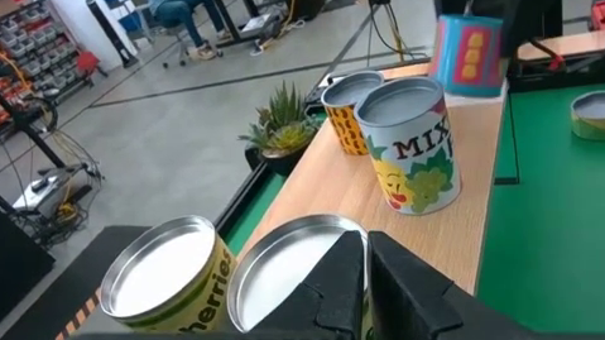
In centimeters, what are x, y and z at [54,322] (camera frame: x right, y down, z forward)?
(-115.0, 71.2, 194.8)

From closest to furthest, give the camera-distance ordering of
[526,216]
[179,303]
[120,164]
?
[179,303] < [526,216] < [120,164]

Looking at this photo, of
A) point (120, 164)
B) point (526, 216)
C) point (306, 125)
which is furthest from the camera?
point (120, 164)

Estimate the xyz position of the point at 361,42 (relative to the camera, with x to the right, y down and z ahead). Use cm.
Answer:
(48.9, -104.3, 334.0)

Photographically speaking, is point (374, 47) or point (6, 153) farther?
point (6, 153)

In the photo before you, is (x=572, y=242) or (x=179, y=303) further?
(x=572, y=242)

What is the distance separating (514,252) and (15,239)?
2520mm

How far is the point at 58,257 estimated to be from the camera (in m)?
2.415

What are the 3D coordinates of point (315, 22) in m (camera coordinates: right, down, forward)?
(0.134, -1.514, 4.215)

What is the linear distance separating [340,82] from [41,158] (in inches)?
151.31

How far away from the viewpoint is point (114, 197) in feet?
9.039

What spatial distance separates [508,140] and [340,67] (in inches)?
104.26

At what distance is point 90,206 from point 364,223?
287.2 centimetres

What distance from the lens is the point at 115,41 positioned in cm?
516.9

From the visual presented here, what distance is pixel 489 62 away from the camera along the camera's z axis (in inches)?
11.96

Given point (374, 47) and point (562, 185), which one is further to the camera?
point (374, 47)

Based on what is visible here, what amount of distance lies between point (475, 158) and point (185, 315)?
9.85 inches

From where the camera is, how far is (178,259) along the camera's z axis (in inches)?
8.48

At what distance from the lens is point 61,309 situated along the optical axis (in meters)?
2.016

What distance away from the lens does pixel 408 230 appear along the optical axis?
0.296 m

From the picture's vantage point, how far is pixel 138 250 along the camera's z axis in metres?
0.235

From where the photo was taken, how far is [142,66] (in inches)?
206.52

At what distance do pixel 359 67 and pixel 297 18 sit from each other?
170.9 cm
